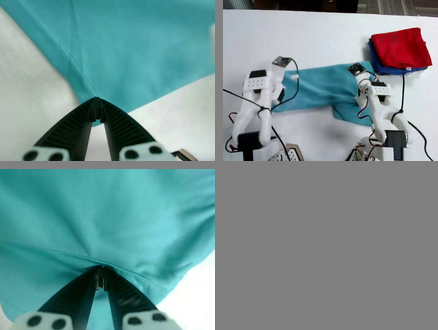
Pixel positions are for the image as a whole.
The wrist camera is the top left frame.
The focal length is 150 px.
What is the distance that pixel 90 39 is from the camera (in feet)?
0.439

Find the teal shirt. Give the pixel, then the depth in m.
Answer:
[134,50], 0.138 m

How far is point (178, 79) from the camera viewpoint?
149 millimetres

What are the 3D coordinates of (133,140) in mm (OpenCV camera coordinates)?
(15, 33, 85)

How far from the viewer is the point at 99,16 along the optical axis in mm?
126

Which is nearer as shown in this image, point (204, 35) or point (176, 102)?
point (204, 35)

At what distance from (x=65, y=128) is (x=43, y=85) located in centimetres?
7.5

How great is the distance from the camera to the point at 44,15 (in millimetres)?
126

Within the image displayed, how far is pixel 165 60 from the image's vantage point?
0.142 m

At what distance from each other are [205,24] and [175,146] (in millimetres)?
141

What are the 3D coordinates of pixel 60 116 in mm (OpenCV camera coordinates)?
(-51, 39, 168)

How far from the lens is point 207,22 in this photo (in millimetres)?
128

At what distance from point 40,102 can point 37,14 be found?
0.285 ft

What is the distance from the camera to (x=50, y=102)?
16.1 centimetres

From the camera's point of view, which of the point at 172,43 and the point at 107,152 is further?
the point at 107,152

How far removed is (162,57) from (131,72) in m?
0.032

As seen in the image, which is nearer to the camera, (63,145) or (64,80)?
(63,145)
